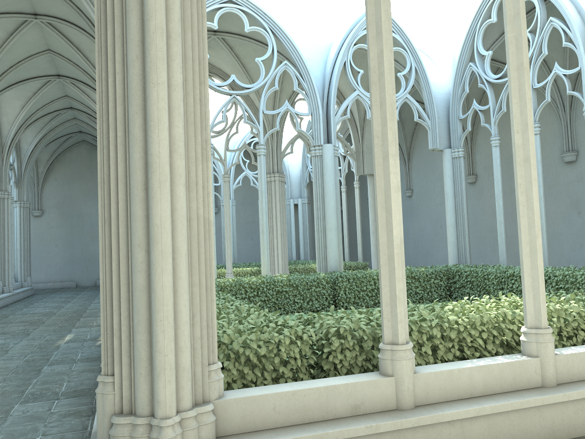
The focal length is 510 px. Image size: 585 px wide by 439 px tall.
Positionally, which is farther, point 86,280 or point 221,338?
point 86,280

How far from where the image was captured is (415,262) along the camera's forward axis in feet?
78.0

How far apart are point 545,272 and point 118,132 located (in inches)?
352

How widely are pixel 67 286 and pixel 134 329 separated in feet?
85.1

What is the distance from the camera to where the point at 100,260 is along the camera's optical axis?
3.10 meters

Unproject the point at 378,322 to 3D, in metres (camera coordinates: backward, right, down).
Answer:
(-4.07, 0.69, 0.83)

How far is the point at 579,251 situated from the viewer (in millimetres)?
15115

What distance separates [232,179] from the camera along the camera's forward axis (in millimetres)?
25339

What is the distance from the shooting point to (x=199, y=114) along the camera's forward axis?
3.28 meters

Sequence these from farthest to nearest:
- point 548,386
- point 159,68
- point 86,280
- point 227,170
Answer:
point 86,280, point 227,170, point 548,386, point 159,68

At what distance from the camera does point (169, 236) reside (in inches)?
117

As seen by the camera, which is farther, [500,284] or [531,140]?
[500,284]

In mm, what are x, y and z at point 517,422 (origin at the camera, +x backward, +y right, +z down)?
(-3690, 1641, 1479)

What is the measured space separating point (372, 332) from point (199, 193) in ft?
6.03

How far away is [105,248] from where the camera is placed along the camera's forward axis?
310cm

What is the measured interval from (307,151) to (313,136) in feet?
16.5

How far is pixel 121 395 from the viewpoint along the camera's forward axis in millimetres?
3017

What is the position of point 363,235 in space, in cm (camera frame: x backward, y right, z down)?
(-2894, 403, 93)

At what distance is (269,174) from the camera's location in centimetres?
1701

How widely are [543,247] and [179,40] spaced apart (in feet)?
33.3

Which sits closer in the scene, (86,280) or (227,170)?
(227,170)

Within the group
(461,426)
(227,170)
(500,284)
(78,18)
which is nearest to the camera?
(461,426)

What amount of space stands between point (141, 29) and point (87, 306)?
1432 cm
